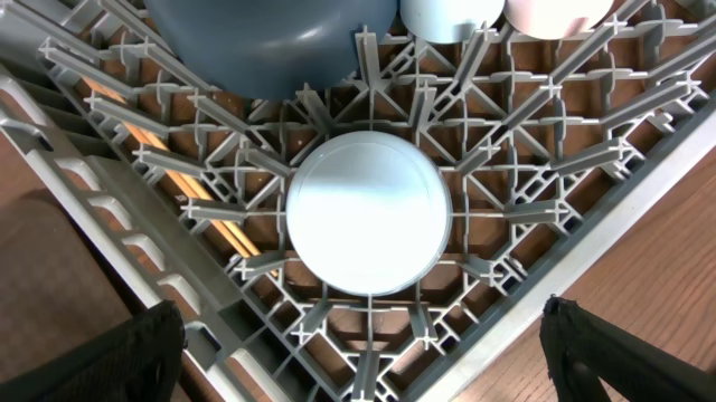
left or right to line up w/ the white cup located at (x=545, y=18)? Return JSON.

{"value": "right"}

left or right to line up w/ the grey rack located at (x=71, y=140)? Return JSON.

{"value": "left"}

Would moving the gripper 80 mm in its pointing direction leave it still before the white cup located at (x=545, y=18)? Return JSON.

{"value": true}

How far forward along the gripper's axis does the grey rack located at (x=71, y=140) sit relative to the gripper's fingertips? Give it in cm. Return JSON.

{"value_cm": 20.8}

